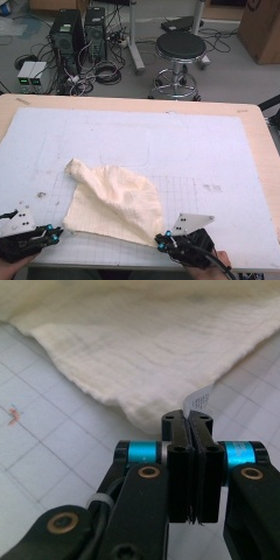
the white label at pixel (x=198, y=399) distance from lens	12.7cm
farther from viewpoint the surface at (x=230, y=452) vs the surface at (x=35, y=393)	the surface at (x=35, y=393)
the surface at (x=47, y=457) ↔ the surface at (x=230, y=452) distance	9.3cm
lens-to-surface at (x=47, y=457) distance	13.3cm
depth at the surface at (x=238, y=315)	19.3cm
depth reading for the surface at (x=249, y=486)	6.4cm
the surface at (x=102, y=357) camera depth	16.9cm
